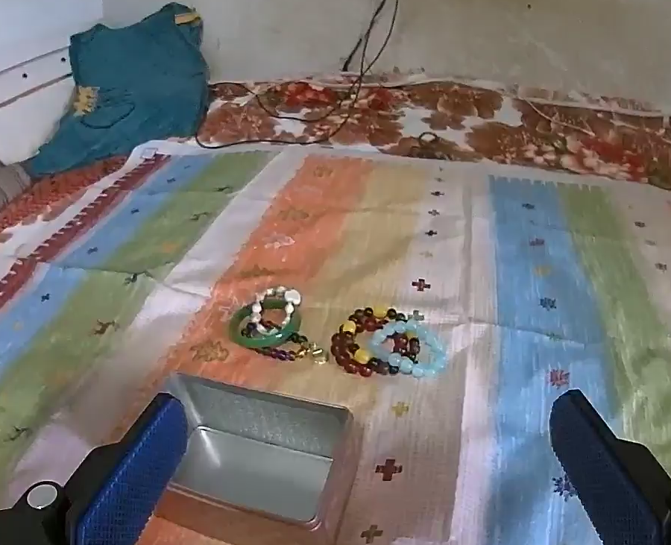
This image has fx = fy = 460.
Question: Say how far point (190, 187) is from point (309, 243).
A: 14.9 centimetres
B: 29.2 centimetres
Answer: B: 29.2 centimetres

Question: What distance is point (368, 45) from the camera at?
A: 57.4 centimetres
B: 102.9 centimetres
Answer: B: 102.9 centimetres

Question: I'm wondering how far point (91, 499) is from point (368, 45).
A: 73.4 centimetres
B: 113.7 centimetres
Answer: B: 113.7 centimetres

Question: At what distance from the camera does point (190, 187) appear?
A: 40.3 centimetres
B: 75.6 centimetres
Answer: B: 75.6 centimetres

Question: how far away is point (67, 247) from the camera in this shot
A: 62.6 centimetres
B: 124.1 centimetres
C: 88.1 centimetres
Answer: A: 62.6 centimetres

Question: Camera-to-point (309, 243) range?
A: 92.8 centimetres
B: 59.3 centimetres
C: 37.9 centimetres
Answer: B: 59.3 centimetres

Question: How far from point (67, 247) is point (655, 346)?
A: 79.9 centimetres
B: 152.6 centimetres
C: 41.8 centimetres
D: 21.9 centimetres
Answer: A: 79.9 centimetres

